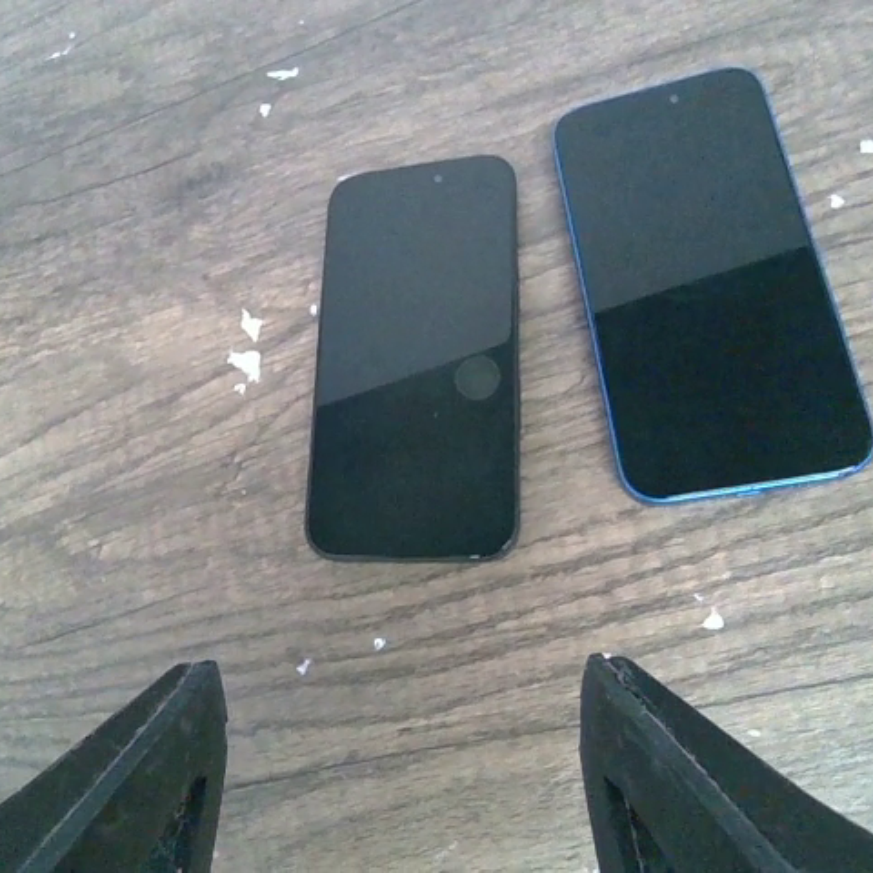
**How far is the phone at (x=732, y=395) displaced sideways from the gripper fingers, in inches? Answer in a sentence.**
For the fingers to line up with the phone at (x=732, y=395), the hand should shift 3.9 inches right.

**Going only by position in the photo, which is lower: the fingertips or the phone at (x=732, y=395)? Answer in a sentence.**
The fingertips are lower in the photo.

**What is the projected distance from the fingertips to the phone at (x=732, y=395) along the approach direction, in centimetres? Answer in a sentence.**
For the fingertips to be even with the phone at (x=732, y=395), the arm must advance 12.9 centimetres.

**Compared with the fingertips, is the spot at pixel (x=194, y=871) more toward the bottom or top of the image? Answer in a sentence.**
The spot at pixel (x=194, y=871) is closer to the bottom edge than the fingertips.

